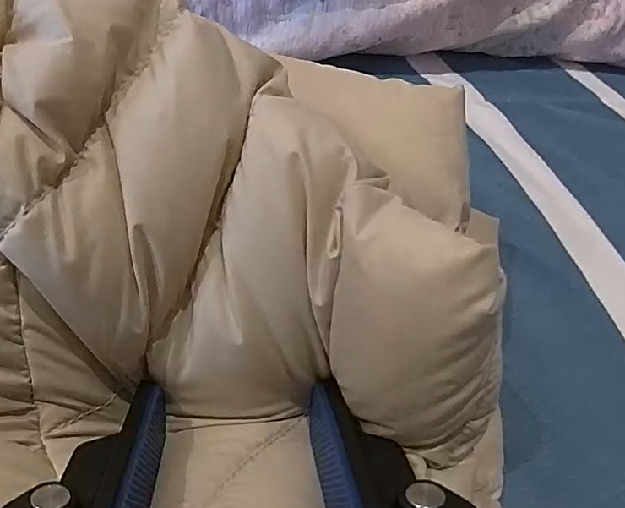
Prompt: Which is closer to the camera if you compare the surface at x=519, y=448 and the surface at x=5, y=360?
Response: the surface at x=5, y=360

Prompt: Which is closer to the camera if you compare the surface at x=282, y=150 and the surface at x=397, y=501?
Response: the surface at x=397, y=501

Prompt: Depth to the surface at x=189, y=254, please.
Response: 103 mm

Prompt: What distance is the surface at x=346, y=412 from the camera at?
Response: 100 mm

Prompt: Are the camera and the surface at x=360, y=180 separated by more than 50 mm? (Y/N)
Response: Y

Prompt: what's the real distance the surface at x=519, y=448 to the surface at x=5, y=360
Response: 142 mm

